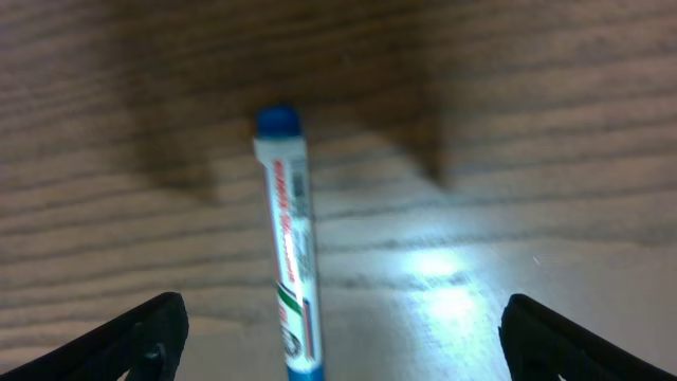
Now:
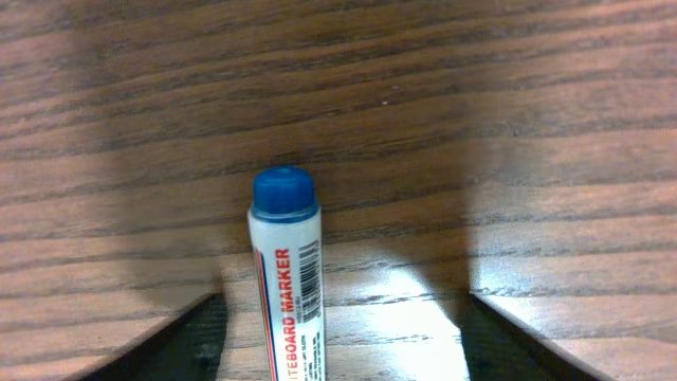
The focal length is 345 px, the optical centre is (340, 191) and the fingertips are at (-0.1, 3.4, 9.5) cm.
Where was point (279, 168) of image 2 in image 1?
[276, 108]
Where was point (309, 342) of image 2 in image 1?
[301, 235]
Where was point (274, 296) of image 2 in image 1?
[274, 198]
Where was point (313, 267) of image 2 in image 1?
[301, 178]
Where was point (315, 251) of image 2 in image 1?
[303, 166]
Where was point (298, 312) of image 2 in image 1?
[293, 211]
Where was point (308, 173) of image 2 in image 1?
[295, 110]
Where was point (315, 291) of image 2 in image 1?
[303, 195]
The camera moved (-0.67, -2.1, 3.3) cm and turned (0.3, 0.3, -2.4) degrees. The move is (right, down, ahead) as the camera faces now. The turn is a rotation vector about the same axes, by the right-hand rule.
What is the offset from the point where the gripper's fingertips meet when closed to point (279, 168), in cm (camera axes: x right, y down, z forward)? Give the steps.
In image 1: (276, 108)
Lens distortion: small
With the camera's turn undone = (276, 108) rotated by (-0.3, -0.3, 2.4) degrees = (278, 107)
Disparity in y = 107 - 168 = -61 px
Pixels from centre = 107 - 191 = -84 px
Depth = (focal length * move down - pixels from centre * move ahead) / disparity = (345 * (-2.1) - (-84) * 3.3) / (-61) = (-724.5 - (-277.2)) / (-61) = -447.3 / (-61) = 7.3 cm
Right of the camera = (x - centre x) * depth / focal length = (279 - 340) * 7.3 / 345 = -1.3 cm
Down from the camera = (y - centre y) * depth / focal length = (168 - 191) * 7.3 / 345 = -0.5 cm
From the fingertips = (right, down, depth) - fingertips = (-1.3, -0.5, 7.3) - (-0.1, 3.4, 9.5) = (-1.2, -3.9, -2.2) cm
Is that point where the fingertips would close? no
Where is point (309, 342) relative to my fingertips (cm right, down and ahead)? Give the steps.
In image 1: (301, 235)
Lens distortion: small
With the camera's turn undone = (301, 235) rotated by (-0.3, -0.3, 2.4) degrees = (297, 235)
Disparity in y = 235 - 342 = -107 px
Pixels from centre = 235 - 191 = 44 px
Depth = (focal length * move down - pixels from centre * move ahead) / disparity = (345 * (-2.1) - 44 * 3.3) / (-107) = (-724.5 - 145.2) / (-107) = -869.7 / (-107) = 8.1 cm
Right of the camera = (x - centre x) * depth / focal length = (309 - 340) * 8.1 / 345 = -0.7 cm
Down from the camera = (y - centre y) * depth / focal length = (342 - 191) * 8.1 / 345 = 3.5 cm
From the fingertips = (right, down, depth) - fingertips = (-0.7, 3.5, 8.1) - (-0.1, 3.4, 9.5) = (-0.6, 0.1, -1.4) cm
Is that point where the fingertips would close? yes
